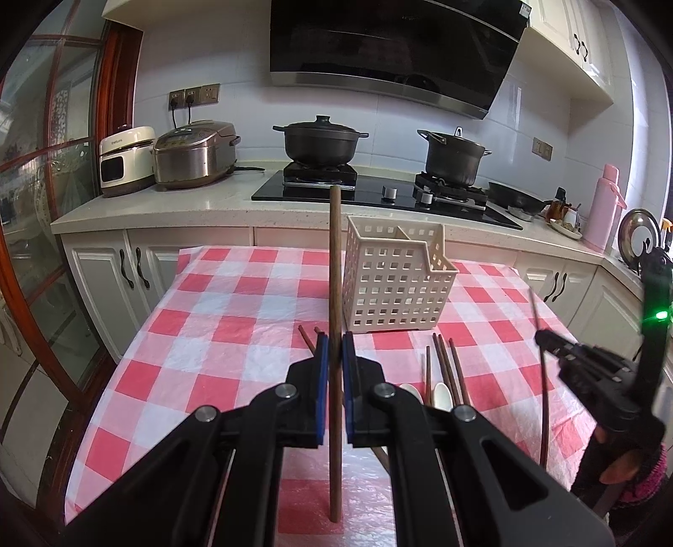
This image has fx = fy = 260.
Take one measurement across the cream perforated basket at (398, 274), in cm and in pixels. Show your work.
True size ≈ 15.9 cm
Edges: (396, 329), (404, 221)
Size in the image = sqrt((404 - 396)^2 + (329 - 221)^2) = 108 px
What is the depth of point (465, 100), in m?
0.792
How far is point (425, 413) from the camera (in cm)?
6.3
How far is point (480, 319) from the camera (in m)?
0.414
